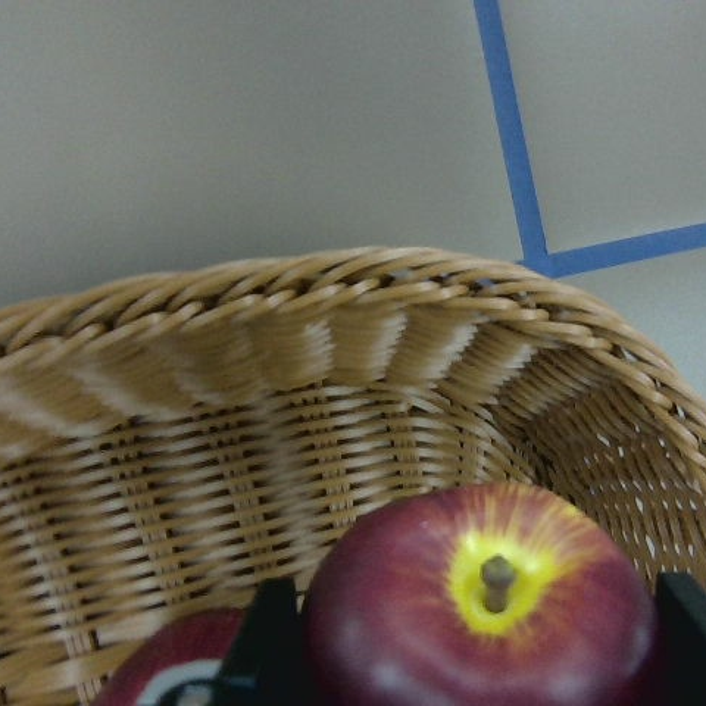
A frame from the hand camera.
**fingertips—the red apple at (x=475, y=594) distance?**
1.2 in

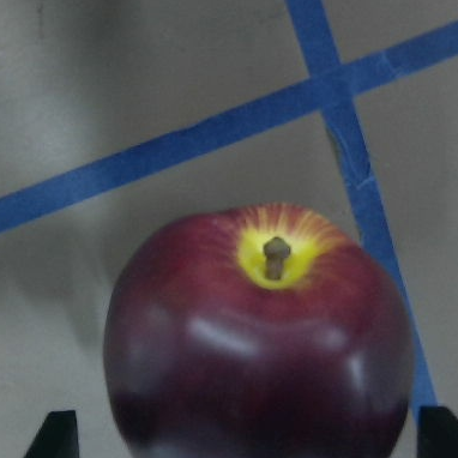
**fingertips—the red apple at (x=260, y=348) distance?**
2.0 in

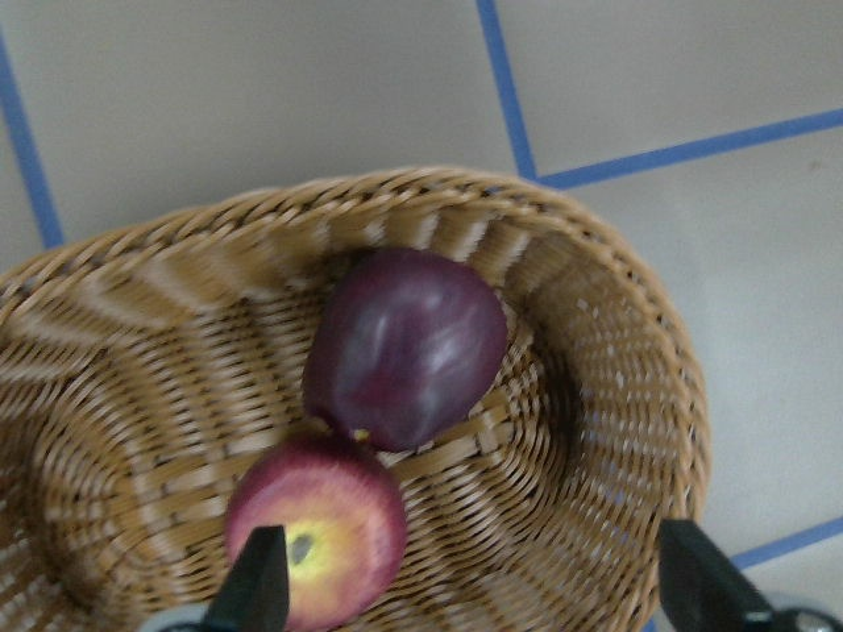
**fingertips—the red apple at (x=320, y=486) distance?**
3.7 in

